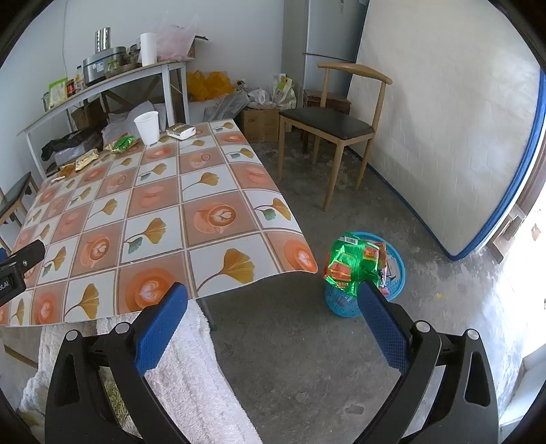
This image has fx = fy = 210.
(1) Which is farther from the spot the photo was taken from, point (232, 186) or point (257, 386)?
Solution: point (257, 386)
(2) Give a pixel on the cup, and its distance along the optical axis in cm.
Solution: (147, 128), 46.0 cm
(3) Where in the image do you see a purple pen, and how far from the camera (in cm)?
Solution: Not in this picture
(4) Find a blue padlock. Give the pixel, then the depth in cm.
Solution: Blue padlock not found
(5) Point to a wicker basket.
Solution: No wicker basket in this image
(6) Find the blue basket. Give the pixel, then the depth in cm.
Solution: (343, 304), 58.6 cm
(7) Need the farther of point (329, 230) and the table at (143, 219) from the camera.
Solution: point (329, 230)
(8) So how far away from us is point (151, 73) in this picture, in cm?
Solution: 67.4
